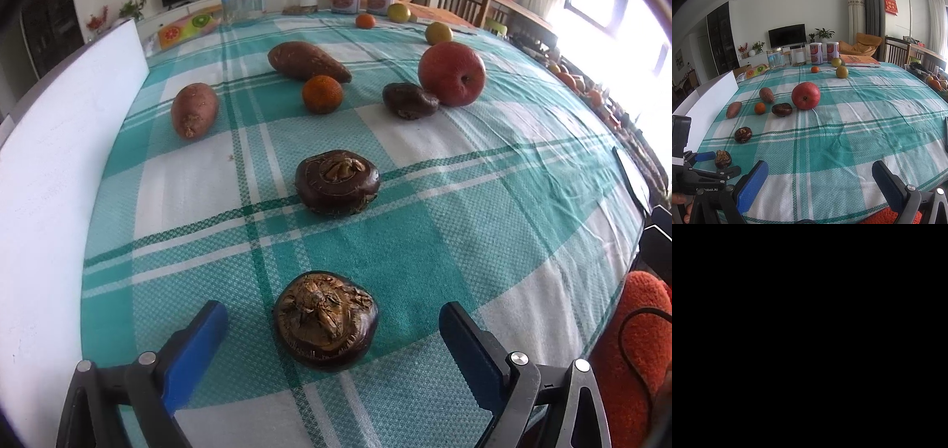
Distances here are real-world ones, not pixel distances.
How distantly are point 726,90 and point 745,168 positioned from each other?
0.374 m

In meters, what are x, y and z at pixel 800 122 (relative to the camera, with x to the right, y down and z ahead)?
(-0.020, 0.023, 0.267)

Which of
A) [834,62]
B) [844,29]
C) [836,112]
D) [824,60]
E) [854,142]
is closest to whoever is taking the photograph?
[854,142]

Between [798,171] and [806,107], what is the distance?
0.151 meters

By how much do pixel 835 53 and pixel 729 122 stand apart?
22.41 inches

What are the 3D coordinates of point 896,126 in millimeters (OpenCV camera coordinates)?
(193, 27, 224)

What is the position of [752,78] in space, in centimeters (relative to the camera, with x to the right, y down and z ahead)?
(-31.4, -18.7, 59.8)

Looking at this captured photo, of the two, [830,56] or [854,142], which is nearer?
[854,142]

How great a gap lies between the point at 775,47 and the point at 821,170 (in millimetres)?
3115

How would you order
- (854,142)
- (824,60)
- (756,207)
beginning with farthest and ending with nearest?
(824,60), (854,142), (756,207)

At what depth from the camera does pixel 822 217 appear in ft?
0.374

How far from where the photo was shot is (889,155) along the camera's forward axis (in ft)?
0.565

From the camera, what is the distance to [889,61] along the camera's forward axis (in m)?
1.892

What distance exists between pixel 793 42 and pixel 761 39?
83.6cm

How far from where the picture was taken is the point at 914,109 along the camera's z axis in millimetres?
262

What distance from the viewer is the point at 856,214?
0.359 ft

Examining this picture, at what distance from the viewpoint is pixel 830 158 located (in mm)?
189

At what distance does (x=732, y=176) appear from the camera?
14.9 cm

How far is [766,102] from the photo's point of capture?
360mm

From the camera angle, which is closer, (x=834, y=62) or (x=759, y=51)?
(x=834, y=62)

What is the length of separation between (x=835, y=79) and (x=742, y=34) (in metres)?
3.228

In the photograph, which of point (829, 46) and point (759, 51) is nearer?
point (829, 46)

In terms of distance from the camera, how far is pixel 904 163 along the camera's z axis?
15.3 cm
